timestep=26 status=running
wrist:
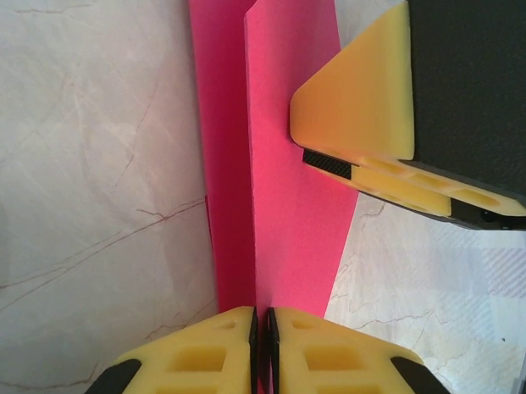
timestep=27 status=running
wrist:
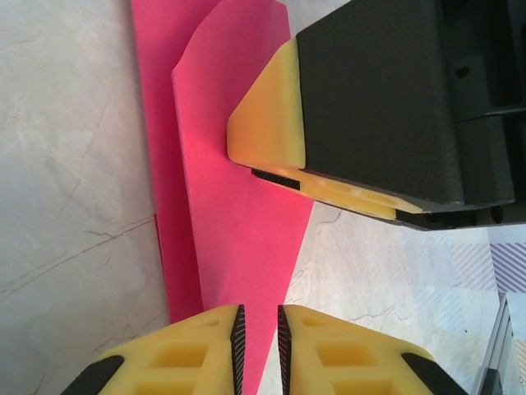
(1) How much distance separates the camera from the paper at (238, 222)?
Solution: approx. 121 millimeters
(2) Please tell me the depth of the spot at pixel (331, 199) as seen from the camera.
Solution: approx. 128 millimeters
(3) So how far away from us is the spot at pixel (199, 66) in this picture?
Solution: approx. 111 millimeters
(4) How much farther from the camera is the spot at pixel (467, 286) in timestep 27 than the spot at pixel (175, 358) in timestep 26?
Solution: 311 millimeters
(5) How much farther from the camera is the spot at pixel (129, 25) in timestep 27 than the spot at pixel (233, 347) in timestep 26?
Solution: 36 millimeters
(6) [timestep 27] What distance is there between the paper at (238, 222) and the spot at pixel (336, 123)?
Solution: approx. 58 millimeters
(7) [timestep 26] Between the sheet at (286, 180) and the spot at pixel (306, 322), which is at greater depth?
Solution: the sheet at (286, 180)
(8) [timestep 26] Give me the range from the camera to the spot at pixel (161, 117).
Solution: approx. 90 millimeters
